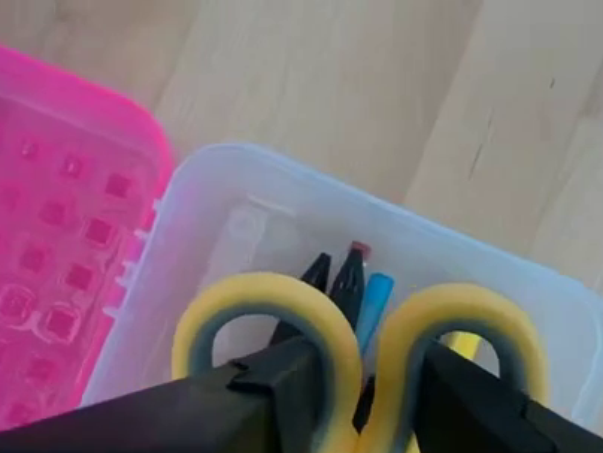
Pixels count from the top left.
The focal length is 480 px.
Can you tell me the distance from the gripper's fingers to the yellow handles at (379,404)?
1.4 centimeters
